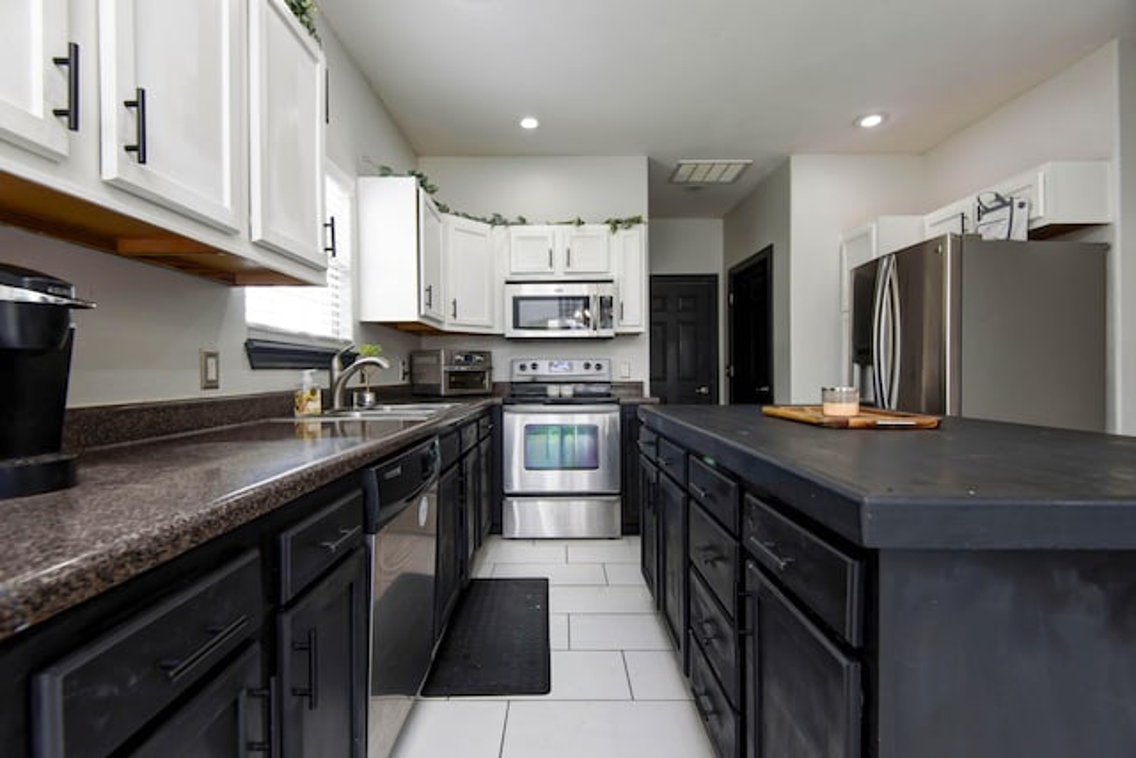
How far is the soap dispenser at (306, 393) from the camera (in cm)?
212.3
